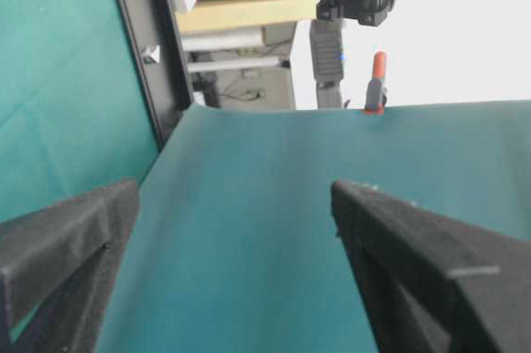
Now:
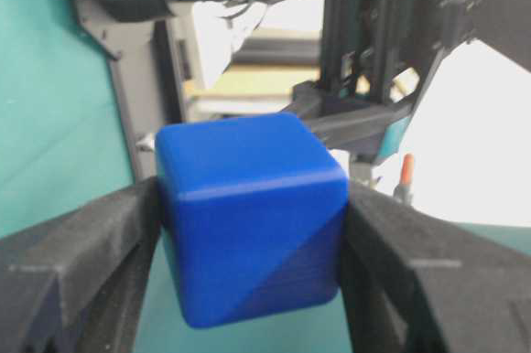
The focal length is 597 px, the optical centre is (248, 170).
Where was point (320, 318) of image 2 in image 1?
[321, 187]
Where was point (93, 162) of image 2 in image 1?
[108, 70]
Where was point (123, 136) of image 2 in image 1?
[128, 48]
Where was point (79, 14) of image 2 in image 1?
out of view
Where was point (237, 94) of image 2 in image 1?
[206, 29]
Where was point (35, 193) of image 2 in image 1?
[68, 93]
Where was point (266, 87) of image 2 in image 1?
[234, 19]
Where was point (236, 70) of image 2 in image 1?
[203, 5]
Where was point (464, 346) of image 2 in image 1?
on the gripper
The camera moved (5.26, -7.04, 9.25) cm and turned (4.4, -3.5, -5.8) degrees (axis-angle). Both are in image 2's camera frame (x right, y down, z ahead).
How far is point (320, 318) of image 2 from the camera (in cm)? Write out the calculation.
In image 1: (321, 187)
Lens distortion: small
Without the rotation = (321, 187) rotated by (-4.4, 3.5, 5.8) degrees = (354, 243)
Shift in y = 243 - 318 = -75 px
Pixels from centre = 243 - 170 = 73 px
Depth = (focal length * move down - pixels from centre * move ahead) / shift = (597 * (-7.04) - 73 * 9.25) / (-75) = (-4202.88 - 675.25) / (-75) = -4878.13 / (-75) = 65.0 cm
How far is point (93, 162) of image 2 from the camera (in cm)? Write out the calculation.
In image 1: (108, 70)
Lens distortion: small
Without the rotation = (108, 70) rotated by (-4.4, 3.5, 5.8) degrees = (155, 106)
Shift in x = 155 - 93 = 62 px
Pixels from centre = 155 - 248 = -93 px
Depth = (focal length * move right - pixels from centre * move ahead) / shift = (597 * 5.26 - (-93) * 9.25) / 62 = (3140.22 - (-860.25)) / 62 = 4000.47 / 62 = 64.5 cm
